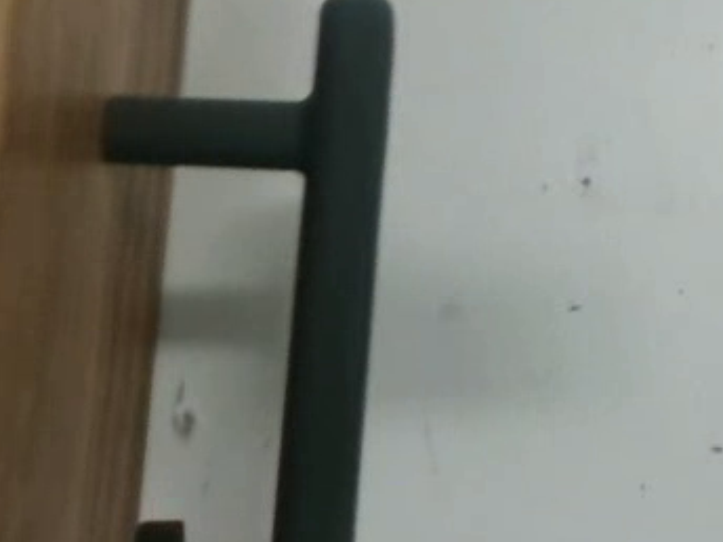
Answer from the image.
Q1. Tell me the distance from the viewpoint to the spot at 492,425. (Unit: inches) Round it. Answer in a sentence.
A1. From the lens, the spot at 492,425 is about 12 inches away.

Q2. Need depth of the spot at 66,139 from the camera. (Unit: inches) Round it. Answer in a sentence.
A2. The z-distance from the camera to the spot at 66,139 is 9 inches.

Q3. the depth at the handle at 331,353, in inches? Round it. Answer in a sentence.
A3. The range from the camera to the handle at 331,353 is 9 inches.

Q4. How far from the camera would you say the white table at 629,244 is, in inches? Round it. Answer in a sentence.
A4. The white table at 629,244 lies at roughly 12 inches from the camera.

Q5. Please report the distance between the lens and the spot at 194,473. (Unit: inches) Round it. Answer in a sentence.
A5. From where the picture was taken, the spot at 194,473 is about 12 inches away.

